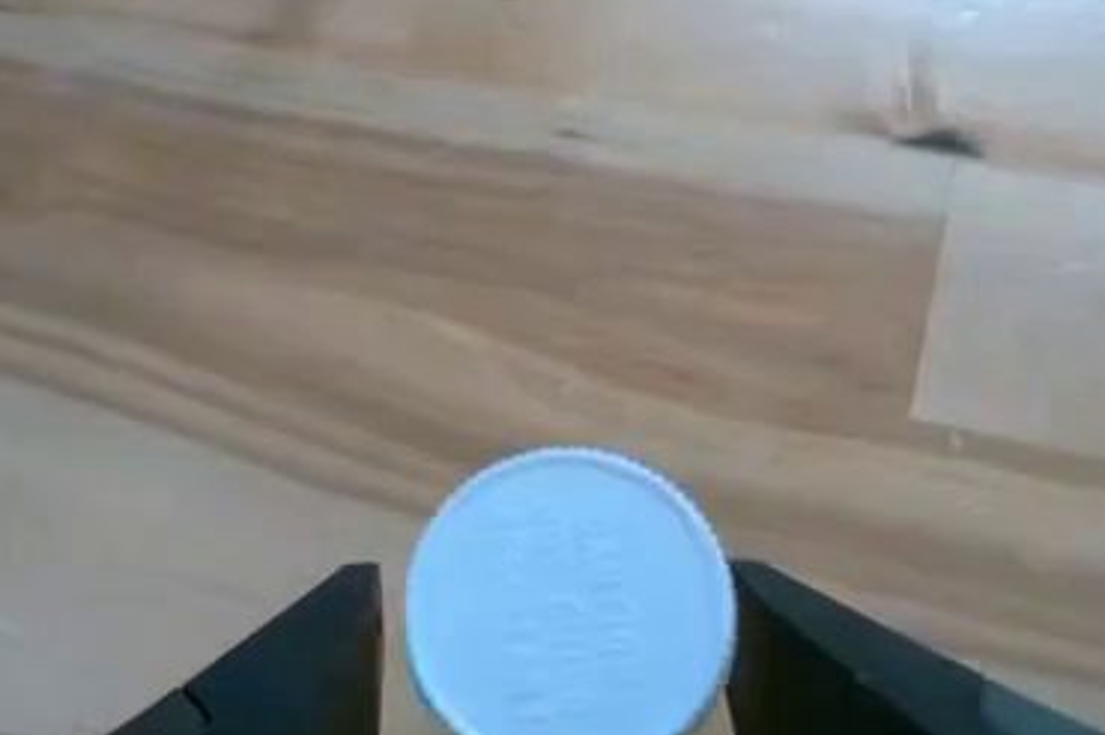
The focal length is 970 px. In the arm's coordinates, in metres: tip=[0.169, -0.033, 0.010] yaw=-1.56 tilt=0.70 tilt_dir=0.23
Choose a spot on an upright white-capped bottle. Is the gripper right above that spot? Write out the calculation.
Upright white-capped bottle: at (565, 613)
Going straight down, the gripper lands at: (565, 595)
Offset right in the image ≈ 0.002 m
Offset up in the image ≈ -0.005 m
Image right, in the arm's axes = (cos(yaw), sin(yaw)) = (cos(-1.56), sin(-1.56)) = (0.011, -1.000)
Image up, in the arm's axes = (-sin(yaw), cos(yaw)) = (1.000, 0.011)
Move = offset right * image right + offset up * image up = 0.002 * (0.011, -1.000) + (-0.005) * (1.000, 0.011) = (-0.005, -0.002) m
Goal = tip + move = (0.169, -0.033) + (-0.005, -0.002) = (0.164, -0.035) m
Distance to move = sqrt((-0.005)^2 + (-0.002)^2) = 0.005 m
Lined up (within 0.02 m)? 0.005 < 0.02, so yes
